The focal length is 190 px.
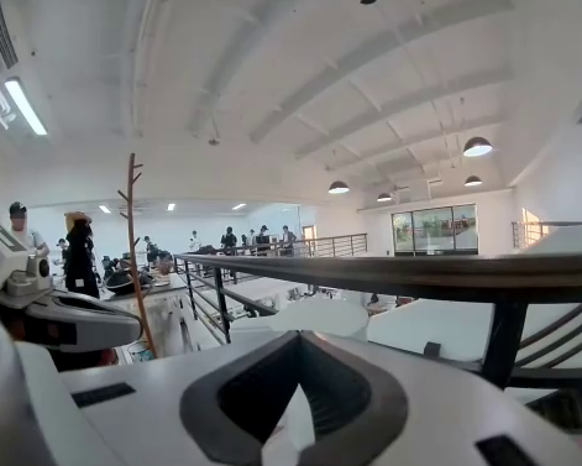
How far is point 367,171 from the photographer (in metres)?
5.877

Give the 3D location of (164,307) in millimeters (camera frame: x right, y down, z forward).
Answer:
(-2440, 1392, 3079)

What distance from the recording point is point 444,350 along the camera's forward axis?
1261mm

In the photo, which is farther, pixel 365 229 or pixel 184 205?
pixel 365 229

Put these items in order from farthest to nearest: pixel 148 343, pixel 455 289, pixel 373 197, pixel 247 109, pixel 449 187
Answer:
pixel 373 197
pixel 449 187
pixel 247 109
pixel 148 343
pixel 455 289

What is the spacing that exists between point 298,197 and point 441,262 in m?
5.234

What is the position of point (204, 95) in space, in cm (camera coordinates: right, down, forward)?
(-153.9, -241.1, 274.2)

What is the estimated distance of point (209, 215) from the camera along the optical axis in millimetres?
4994

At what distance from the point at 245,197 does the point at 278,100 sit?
2.318m

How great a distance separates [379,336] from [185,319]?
2.542 meters

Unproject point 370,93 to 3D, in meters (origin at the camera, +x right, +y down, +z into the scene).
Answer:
(1.476, -2.718, 2.953)

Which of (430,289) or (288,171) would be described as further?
(288,171)

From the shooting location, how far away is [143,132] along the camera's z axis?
311.1 cm

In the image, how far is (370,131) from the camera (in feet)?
13.478

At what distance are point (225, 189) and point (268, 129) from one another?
5.619 ft

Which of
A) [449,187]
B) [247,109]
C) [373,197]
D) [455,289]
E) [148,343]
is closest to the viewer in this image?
[455,289]

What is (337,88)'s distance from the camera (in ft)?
9.567

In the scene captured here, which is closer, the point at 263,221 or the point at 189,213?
the point at 189,213

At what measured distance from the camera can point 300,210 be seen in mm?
5875

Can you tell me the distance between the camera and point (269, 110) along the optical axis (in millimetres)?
3542

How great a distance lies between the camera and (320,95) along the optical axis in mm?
3088

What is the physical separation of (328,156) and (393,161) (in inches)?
84.74

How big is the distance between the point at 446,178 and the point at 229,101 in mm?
6093
